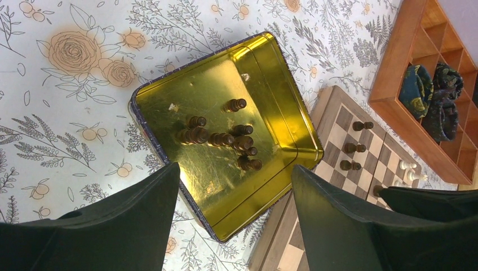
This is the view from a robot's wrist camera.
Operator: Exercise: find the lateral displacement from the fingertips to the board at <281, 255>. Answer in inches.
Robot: That's 2.1 inches right.
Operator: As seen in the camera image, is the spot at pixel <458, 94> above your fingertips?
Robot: Yes.
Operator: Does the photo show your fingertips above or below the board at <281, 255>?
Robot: In the photo, the fingertips are above the board at <281, 255>.
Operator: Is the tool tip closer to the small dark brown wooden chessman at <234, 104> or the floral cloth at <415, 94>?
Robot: The small dark brown wooden chessman.
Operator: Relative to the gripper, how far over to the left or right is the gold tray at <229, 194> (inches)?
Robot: 0.4 inches left to line up with the gold tray at <229, 194>.
